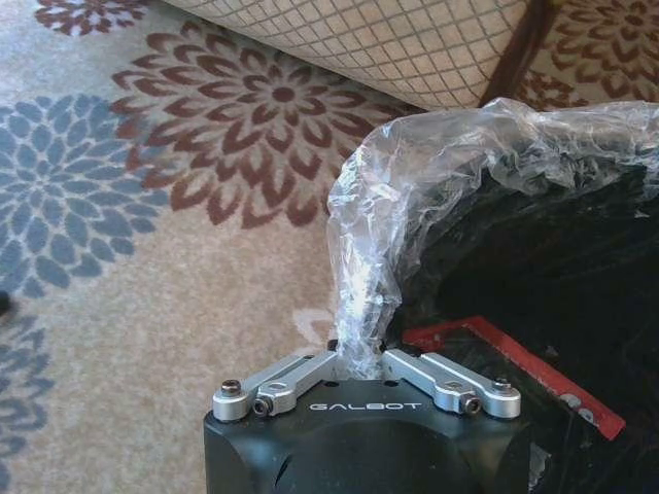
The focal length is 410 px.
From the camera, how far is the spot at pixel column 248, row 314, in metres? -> 0.514 m
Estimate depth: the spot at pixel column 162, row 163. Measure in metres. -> 0.623 m
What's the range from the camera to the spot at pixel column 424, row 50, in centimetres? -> 54.7 cm
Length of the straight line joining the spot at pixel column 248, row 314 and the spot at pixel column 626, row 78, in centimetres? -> 86.9 cm
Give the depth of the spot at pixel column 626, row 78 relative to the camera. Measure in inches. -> 31.8 in
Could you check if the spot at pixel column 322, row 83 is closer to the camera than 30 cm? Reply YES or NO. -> NO
